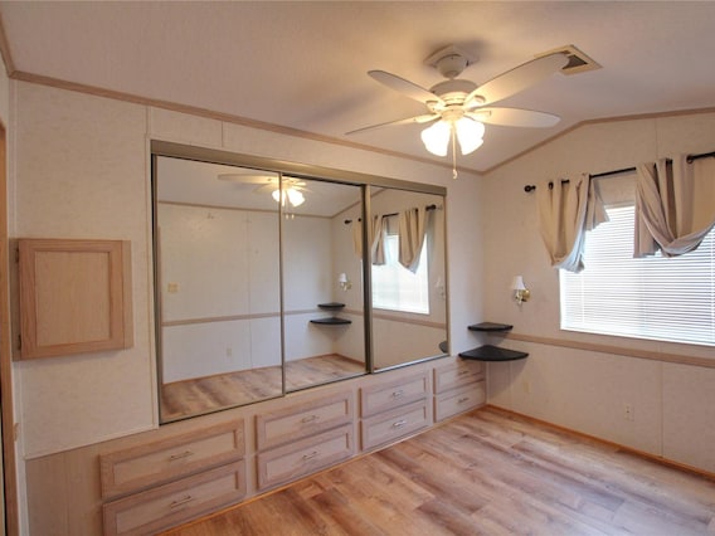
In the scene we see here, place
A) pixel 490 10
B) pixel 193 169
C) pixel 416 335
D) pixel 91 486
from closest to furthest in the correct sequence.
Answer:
pixel 490 10 < pixel 91 486 < pixel 193 169 < pixel 416 335

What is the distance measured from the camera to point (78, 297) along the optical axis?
2.01 meters

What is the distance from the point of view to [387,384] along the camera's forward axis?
3.25 metres

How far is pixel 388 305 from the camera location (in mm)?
3477

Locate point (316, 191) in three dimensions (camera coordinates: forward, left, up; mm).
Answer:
(3079, 327, 619)

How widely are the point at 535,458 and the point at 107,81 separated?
3.82 meters

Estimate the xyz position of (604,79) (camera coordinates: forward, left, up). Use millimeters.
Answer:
(2308, -1562, 1186)

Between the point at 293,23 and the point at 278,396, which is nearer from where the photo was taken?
the point at 293,23

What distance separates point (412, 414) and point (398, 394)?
0.28 m

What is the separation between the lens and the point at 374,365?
3.25 metres

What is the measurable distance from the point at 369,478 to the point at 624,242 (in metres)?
2.78

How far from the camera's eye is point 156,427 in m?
2.25

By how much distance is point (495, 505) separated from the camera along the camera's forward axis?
7.87 ft

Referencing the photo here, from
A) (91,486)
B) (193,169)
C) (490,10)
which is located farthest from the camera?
(193,169)

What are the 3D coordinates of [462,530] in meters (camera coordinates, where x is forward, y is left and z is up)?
(2.18, -0.62, -1.54)

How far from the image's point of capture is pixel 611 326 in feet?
10.4

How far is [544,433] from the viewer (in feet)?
11.1

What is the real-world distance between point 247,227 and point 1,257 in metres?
1.48

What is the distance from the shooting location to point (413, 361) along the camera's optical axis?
3516mm

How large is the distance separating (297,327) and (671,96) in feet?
10.3

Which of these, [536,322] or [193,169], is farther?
[536,322]

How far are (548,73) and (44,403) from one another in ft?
9.15

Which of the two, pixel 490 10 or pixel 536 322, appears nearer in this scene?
pixel 490 10
